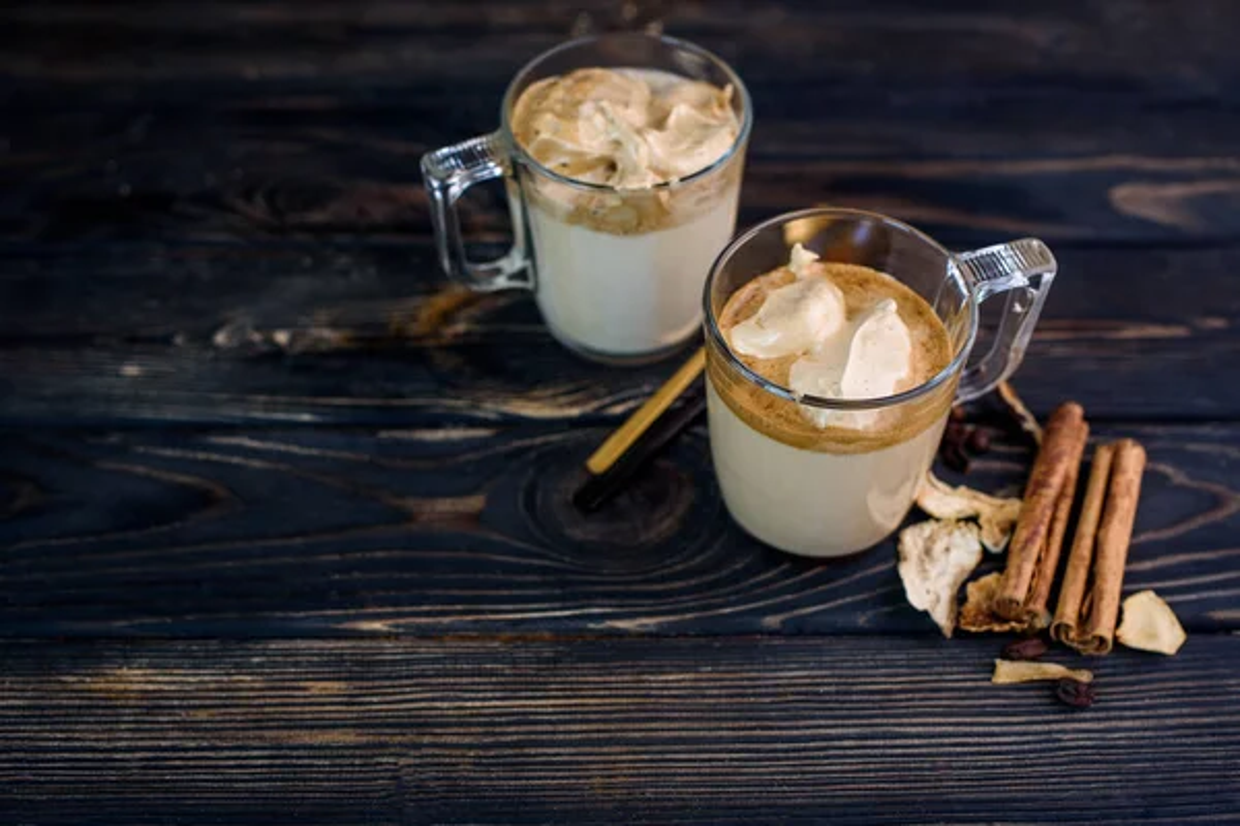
The glass mug at pixel <862, 432> — depth? Measure in mm. Say it as you would aloud.
=> five hundred eighty-three millimetres
Depth check: which is nearer the camera, the glass rim at pixel <823, 399> or the point at <941, 46>?
=> the glass rim at pixel <823, 399>
Which one's nearer, the point at <352, 537> or the point at <1024, 50>?
=> the point at <352, 537>
